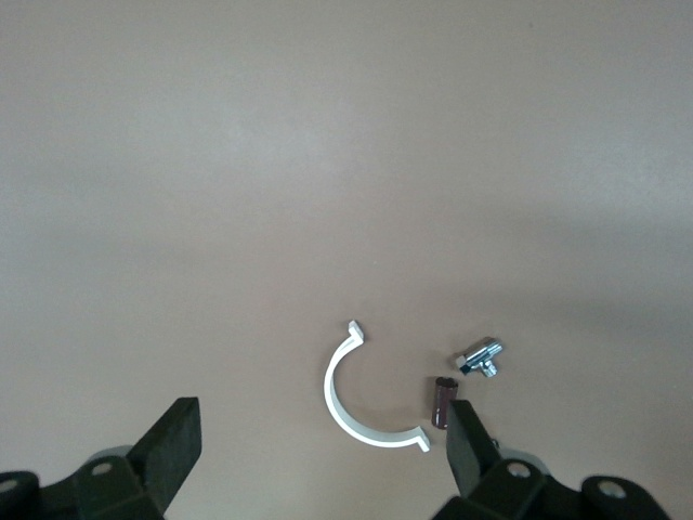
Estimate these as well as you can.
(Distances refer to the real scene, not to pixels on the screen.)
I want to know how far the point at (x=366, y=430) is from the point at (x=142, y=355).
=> 344mm
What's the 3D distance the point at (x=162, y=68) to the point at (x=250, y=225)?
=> 225mm
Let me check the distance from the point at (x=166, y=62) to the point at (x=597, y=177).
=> 541mm
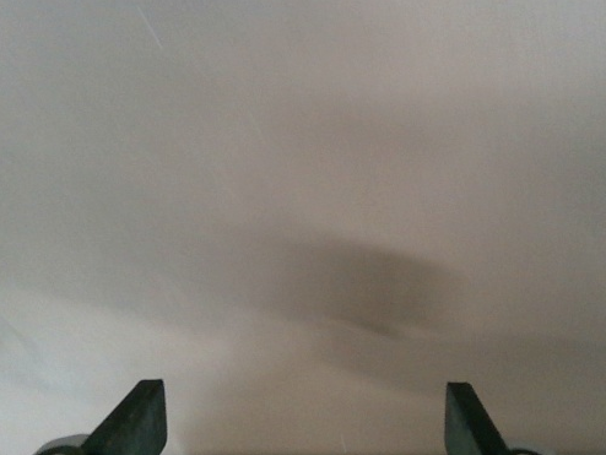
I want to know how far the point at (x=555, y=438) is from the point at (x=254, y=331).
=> 145mm
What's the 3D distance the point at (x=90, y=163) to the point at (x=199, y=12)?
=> 74mm
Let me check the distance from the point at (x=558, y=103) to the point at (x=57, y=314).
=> 226mm
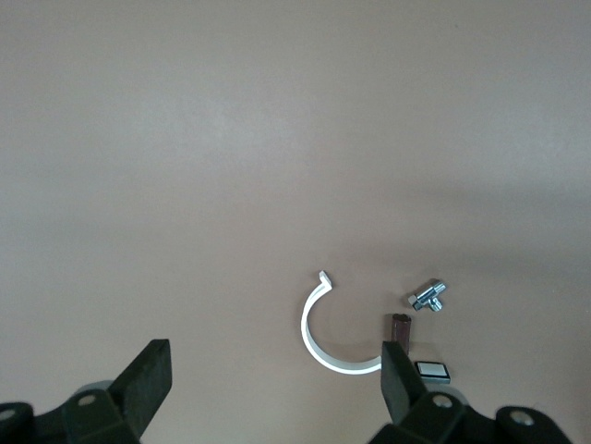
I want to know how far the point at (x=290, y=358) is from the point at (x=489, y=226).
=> 387mm
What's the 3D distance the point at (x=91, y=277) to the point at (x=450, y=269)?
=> 611mm
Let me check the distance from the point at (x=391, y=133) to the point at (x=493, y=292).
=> 293mm
